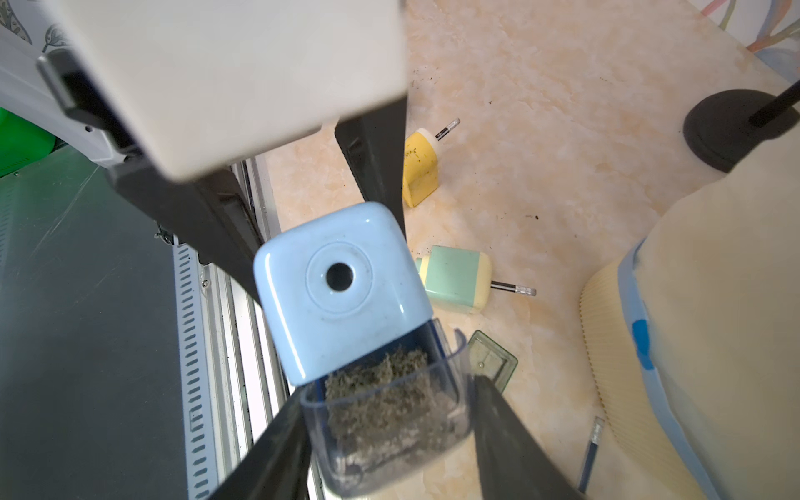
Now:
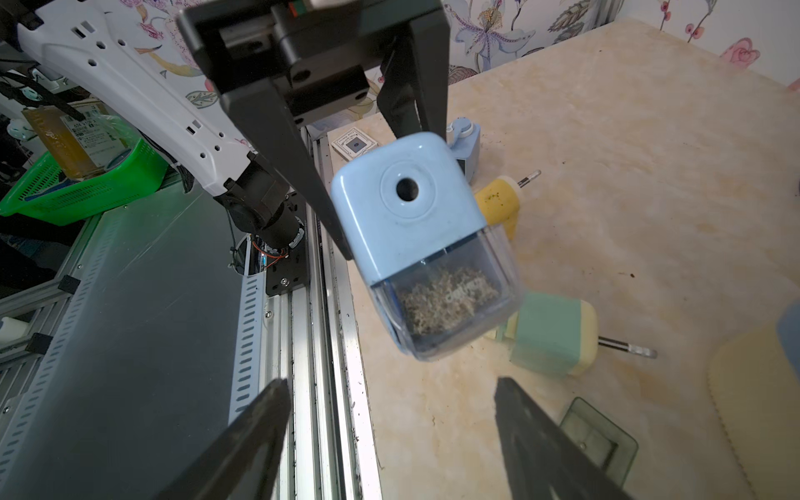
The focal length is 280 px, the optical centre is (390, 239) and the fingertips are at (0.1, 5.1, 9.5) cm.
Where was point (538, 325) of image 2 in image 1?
[443, 278]
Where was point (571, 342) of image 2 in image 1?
[468, 290]
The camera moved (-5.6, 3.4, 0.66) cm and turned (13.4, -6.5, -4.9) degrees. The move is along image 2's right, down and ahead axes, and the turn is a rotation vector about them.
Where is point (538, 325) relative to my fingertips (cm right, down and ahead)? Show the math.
Same point in image 1: (443, 278)
Lens distortion: small
With the camera's turn undone = (443, 278) rotated by (-13.4, 6.5, 4.9) degrees = (475, 357)
Disparity in x = 475 − 538 = -63 px
Pixels from centre = 475 − 390 = 85 px
Depth = (focal length × move right − pixels from centre × move ahead) ÷ disparity = (280 × (-5.6) − 85 × 0.66) ÷ (-63) = (-1568 − 56.1) ÷ (-63) = -1624.1 ÷ (-63) = 25.8 cm
Right of the camera ≈ 13.7 cm
Down from the camera ≈ 7.4 cm
Offset = (right, down, depth) − fingertips = (13.7, 7.4, 25.8) − (0.1, 5.1, 9.5) = (13.6, 2.3, 16.3) cm
Is that point where the fingertips would close? no
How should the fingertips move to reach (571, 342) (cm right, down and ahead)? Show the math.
Same point in image 1: (468, 290)
Lens distortion: small
With the camera's turn undone = (468, 290) rotated by (-13.4, 6.5, 4.9) degrees = (503, 375)
Disparity in x = 503 − 571 = -68 px
Pixels from centre = 503 − 390 = 113 px
Depth = (focal length × move right − pixels from centre × move ahead) ÷ disparity = (280 × (-5.6) − 113 × 0.66) ÷ (-68) = (-1568 − 74.58) ÷ (-68) = -1642.58 ÷ (-68) = 24.2 cm
Right of the camera ≈ 15.8 cm
Down from the camera ≈ 8.3 cm
Offset = (right, down, depth) − fingertips = (15.8, 8.3, 24.2) − (0.1, 5.1, 9.5) = (15.7, 3.2, 14.7) cm
Is that point where the fingertips would close? no
